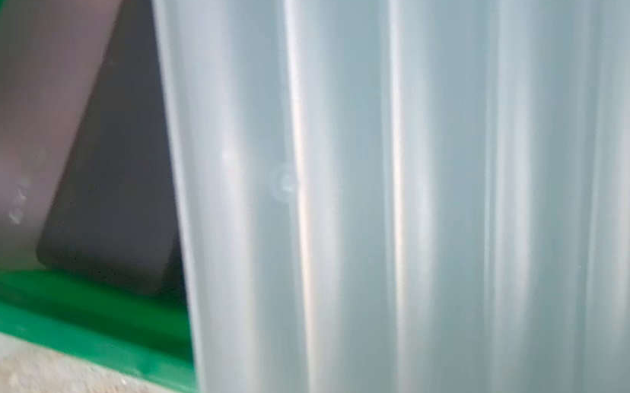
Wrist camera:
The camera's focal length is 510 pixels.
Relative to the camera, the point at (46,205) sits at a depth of twenty-eight centimetres.
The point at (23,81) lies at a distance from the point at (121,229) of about nine centimetres.
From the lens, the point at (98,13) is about thirty centimetres away.
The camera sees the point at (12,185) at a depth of twenty-nine centimetres.
